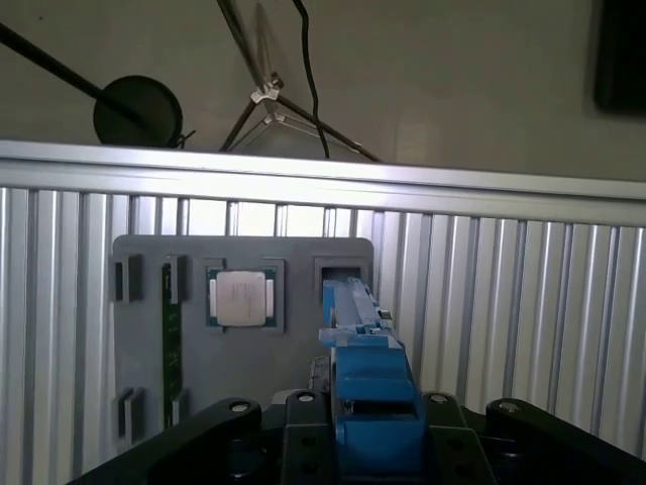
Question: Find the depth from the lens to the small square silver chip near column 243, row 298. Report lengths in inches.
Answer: 12.0 inches

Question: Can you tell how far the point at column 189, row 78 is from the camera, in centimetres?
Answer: 111.4 centimetres

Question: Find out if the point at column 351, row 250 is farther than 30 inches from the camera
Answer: no

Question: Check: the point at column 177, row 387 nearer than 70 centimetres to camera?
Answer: yes

